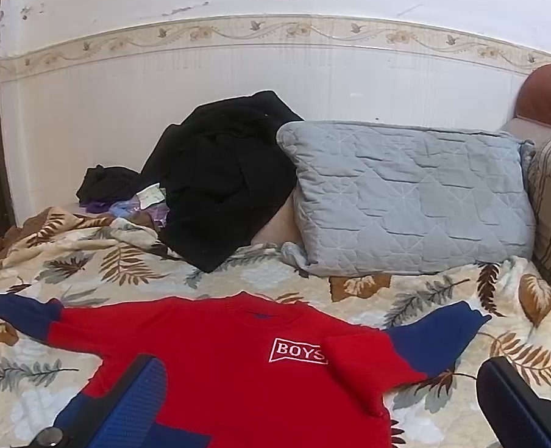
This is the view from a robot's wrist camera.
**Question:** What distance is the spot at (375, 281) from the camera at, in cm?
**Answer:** The camera sees the spot at (375, 281) at a depth of 70.2cm.

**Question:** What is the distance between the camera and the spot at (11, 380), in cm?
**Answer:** The range from the camera to the spot at (11, 380) is 41.6cm.

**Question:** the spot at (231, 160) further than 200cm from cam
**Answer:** no

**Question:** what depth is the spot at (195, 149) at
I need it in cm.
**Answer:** Looking through the camera, the spot at (195, 149) is about 93.6cm away.

